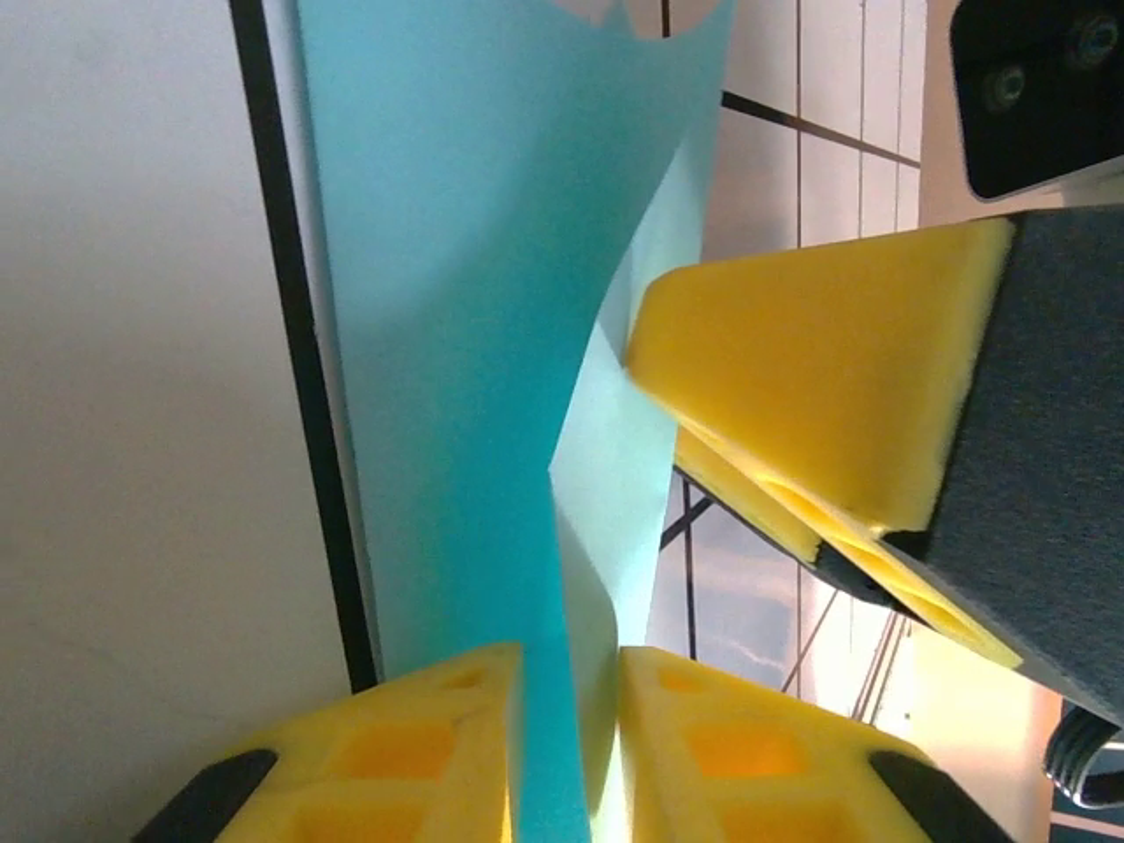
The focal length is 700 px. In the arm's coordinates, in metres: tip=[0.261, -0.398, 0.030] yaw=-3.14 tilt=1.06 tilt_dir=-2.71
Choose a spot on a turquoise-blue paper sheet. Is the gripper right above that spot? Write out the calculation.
Turquoise-blue paper sheet: at (497, 139)
Going straight down, the gripper lands at: (569, 678)
Offset right in the picture ≈ 0.008 m, after correcting for the viewing angle (in raw pixels, the point is left of the landing spot)
Offset up in the picture ≈ 0.076 m
Picture right, in the arm's axes = (cos(yaw), sin(yaw)) = (cos(-3.14), sin(-3.14)) = (-1.000, -0.002)
Picture up, in the arm's axes = (-sin(yaw), cos(yaw)) = (0.002, -1.000)
Move = offset right · picture right + offset up · picture up = 0.008 · (-1.000, -0.002) + 0.076 · (0.002, -1.000) = (-0.008, -0.076) m
New position = tip + move = (0.261, -0.398) + (-0.008, -0.076) = (0.253, -0.474) m
Distance to move = √((-0.008)² + (-0.076)²) = 0.076 m
Lined up (within 0.02 m)? 0.076 ≥ 0.02, so no
